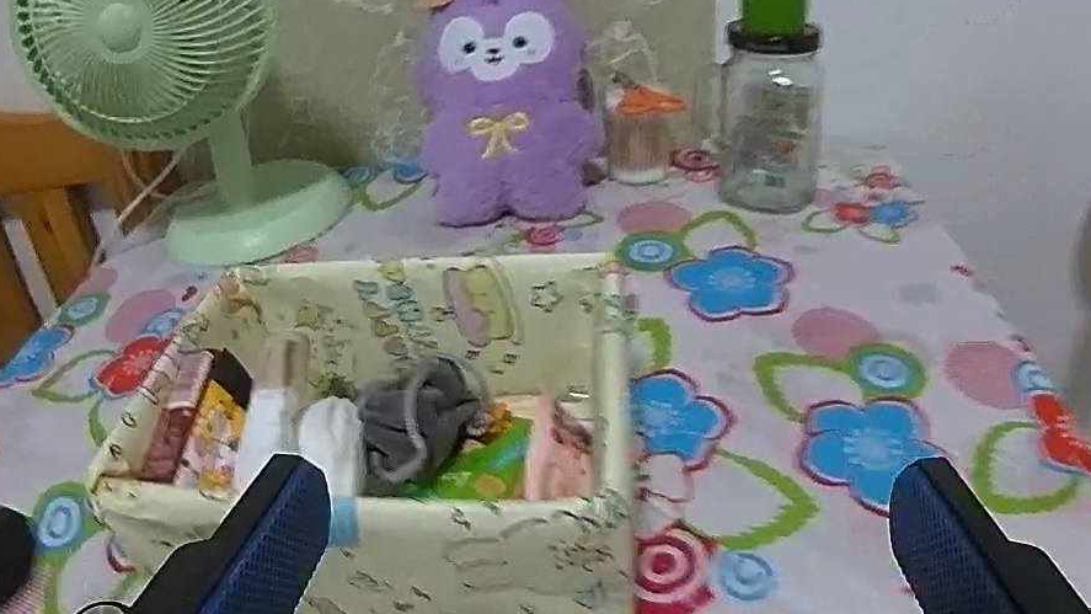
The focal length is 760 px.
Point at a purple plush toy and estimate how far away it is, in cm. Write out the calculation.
Location: (507, 139)
Edge pixels: (422, 96), (578, 85)
Size in the image = √((578 - 422)² + (96 - 85)²) = 156 px
Real size ≈ 12.4 cm
Distance from the camera = focal length · real size / size in the image = 760 · 12.4 / 156 = 60.4 cm
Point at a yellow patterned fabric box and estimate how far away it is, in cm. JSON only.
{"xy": [418, 577], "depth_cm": 22.6}
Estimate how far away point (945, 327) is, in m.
0.44
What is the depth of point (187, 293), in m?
0.52
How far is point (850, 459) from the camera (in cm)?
35.1
